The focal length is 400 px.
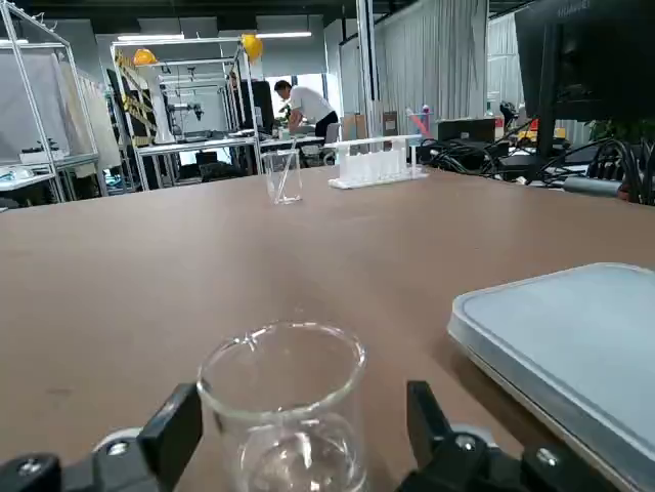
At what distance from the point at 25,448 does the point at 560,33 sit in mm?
1235

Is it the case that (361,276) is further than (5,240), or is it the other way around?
(5,240)

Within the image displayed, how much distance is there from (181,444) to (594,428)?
149 mm

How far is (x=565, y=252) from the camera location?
1.317 feet

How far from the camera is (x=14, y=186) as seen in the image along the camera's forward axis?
1979mm

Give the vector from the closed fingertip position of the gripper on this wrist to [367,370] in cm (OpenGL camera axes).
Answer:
(3.3, -2.1, -8.9)

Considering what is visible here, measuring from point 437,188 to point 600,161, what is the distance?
0.903ft

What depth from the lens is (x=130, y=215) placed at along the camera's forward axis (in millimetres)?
830

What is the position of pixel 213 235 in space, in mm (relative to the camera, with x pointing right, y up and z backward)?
(-175, 19, -602)

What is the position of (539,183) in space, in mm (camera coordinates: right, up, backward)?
(424, 128, -792)

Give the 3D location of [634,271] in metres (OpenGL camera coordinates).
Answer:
(0.200, -0.015, -0.257)

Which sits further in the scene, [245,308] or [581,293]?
[245,308]

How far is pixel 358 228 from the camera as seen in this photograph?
1.850 ft

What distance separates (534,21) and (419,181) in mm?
618

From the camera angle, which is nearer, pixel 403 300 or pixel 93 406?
pixel 93 406

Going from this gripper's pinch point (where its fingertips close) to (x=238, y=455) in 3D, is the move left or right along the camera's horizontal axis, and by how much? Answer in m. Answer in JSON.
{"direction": "left", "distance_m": 0.021}

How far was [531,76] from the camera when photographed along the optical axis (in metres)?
1.136

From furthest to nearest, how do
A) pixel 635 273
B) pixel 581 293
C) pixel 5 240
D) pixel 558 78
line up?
pixel 558 78 > pixel 5 240 > pixel 635 273 > pixel 581 293

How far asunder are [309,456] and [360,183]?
0.785 m

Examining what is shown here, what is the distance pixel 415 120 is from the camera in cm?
123.2

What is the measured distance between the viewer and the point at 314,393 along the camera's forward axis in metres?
0.150

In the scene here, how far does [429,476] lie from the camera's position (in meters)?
0.080

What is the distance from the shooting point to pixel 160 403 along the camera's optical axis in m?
0.232

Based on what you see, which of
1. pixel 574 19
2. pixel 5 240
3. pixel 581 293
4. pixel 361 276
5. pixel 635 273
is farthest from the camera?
pixel 574 19

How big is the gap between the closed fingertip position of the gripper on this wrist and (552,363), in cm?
11.1

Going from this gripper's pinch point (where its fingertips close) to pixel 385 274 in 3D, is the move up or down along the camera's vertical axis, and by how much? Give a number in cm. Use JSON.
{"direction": "up", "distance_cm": 2.8}

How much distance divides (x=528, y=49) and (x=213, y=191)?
0.968 metres
